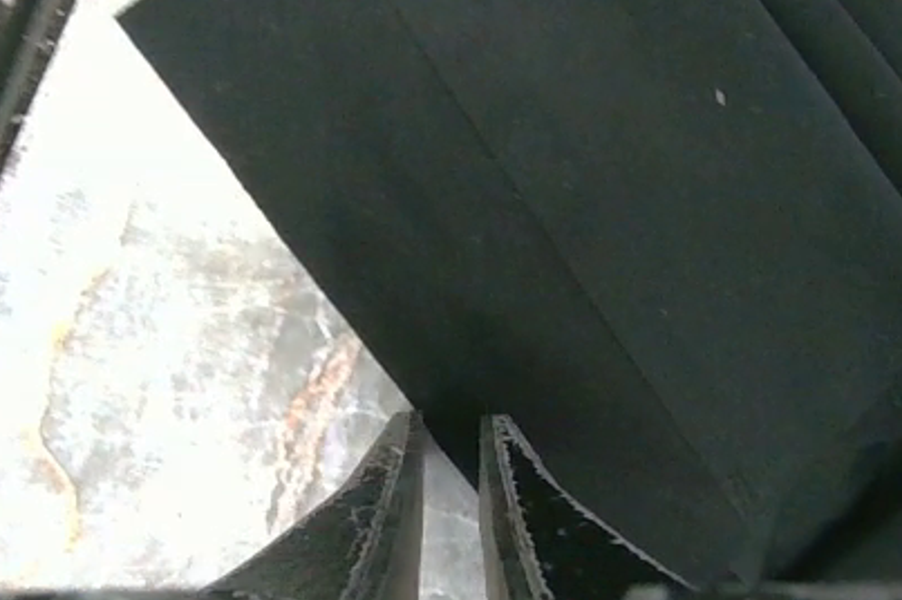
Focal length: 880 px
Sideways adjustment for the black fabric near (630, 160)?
right 3 cm

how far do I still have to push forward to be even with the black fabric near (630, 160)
approximately 2 cm

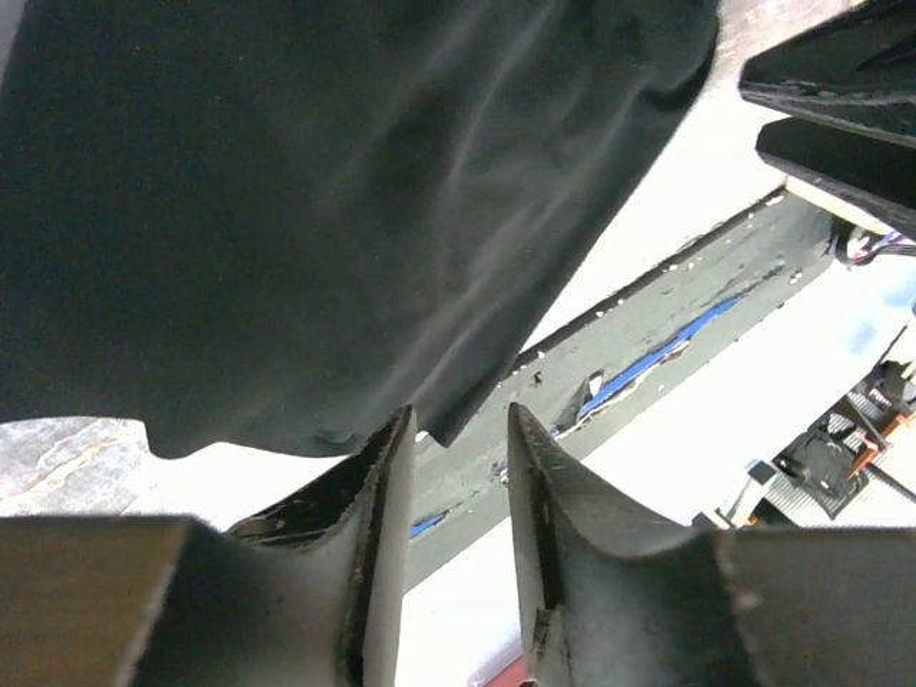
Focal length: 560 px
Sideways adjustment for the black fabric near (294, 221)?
left 4 cm

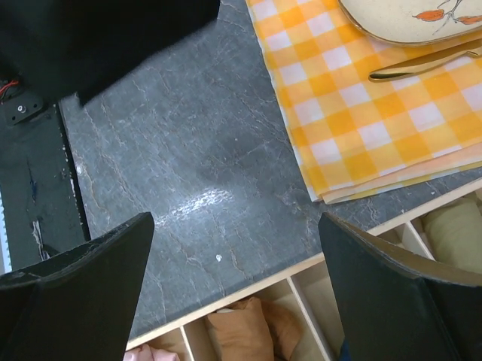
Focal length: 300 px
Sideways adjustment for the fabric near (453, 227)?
right 18 cm

